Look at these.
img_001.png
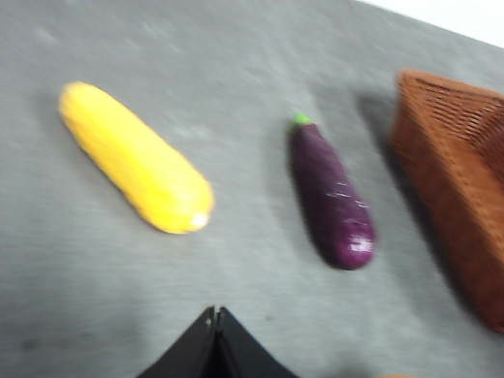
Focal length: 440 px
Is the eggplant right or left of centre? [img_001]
right
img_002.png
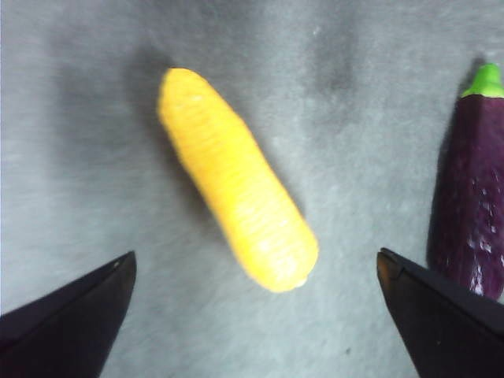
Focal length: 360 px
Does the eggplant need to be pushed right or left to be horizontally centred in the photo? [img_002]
left
